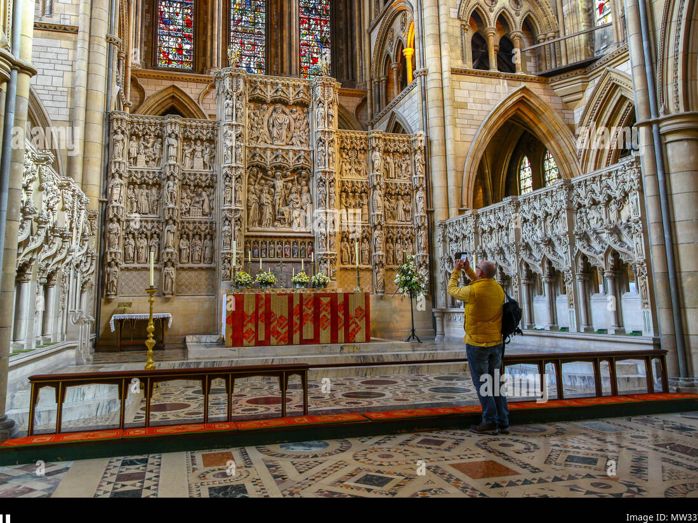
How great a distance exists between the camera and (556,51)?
56.3 feet

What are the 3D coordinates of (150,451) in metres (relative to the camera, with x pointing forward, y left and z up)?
(4.53, 1.75, -1.67)

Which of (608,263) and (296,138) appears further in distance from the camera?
(296,138)

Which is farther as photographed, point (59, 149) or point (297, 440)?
point (59, 149)

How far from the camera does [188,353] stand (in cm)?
1019

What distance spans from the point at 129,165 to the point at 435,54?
9.56 meters

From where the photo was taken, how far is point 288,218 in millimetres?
15227

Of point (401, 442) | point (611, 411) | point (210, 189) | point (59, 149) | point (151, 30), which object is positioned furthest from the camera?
point (151, 30)

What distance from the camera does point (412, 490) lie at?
350 centimetres

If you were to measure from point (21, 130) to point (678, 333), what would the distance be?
329 inches

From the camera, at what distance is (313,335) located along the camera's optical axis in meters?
11.1

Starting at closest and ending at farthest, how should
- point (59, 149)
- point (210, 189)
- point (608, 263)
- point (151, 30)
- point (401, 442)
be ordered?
point (401, 442) → point (608, 263) → point (59, 149) → point (210, 189) → point (151, 30)

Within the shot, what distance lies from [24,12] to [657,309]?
346 inches

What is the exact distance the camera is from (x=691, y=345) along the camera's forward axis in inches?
282

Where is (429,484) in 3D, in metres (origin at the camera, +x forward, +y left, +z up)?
(3.63, -0.55, -1.53)

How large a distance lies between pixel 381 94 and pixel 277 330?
42.3 feet

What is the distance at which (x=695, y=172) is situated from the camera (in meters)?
7.33

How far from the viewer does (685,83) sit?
24.5 ft

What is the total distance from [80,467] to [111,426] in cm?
113

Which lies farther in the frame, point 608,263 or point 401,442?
point 608,263

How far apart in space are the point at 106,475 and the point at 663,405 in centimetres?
594

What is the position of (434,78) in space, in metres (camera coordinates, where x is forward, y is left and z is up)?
(15.82, -2.59, 5.56)
